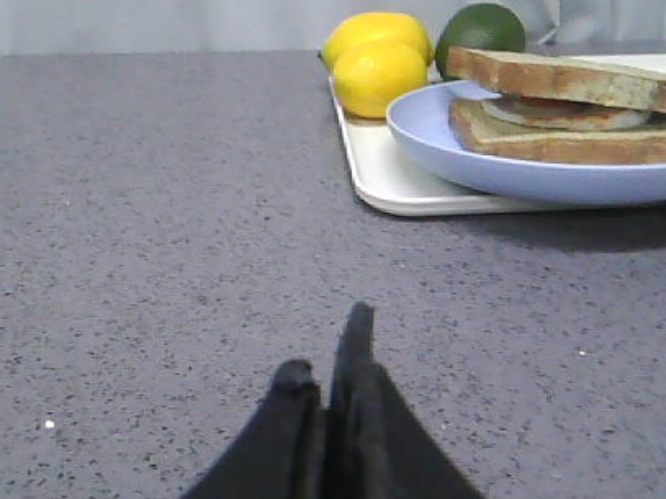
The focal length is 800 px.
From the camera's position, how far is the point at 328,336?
1.207ft

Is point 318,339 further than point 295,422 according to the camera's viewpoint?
Yes

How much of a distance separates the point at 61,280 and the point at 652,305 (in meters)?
0.29

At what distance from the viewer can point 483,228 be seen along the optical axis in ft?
1.50

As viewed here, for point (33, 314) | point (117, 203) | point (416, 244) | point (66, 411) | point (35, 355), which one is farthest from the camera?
point (117, 203)

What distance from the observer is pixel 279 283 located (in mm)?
407

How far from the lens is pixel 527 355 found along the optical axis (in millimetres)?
354

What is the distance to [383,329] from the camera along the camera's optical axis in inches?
14.58

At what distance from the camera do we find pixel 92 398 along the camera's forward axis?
332 mm

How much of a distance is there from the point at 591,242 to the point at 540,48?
39.5cm

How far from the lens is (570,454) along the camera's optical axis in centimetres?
30.2

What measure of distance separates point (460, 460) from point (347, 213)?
205 mm

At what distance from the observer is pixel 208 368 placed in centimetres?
34.7

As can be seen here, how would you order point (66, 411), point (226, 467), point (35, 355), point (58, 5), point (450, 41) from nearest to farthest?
point (226, 467)
point (66, 411)
point (35, 355)
point (450, 41)
point (58, 5)

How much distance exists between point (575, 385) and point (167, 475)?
169 millimetres

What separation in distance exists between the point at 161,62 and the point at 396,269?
1.358 feet

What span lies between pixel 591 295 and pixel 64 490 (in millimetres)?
255

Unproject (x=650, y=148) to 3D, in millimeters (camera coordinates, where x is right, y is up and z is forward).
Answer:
(185, 59, 467)

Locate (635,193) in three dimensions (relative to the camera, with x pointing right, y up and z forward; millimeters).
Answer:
(155, 28, 410)

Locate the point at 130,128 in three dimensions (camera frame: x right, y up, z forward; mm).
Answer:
(-151, 90, 597)

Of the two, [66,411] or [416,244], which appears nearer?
[66,411]

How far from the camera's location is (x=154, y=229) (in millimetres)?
458

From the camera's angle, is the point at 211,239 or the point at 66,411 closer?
the point at 66,411
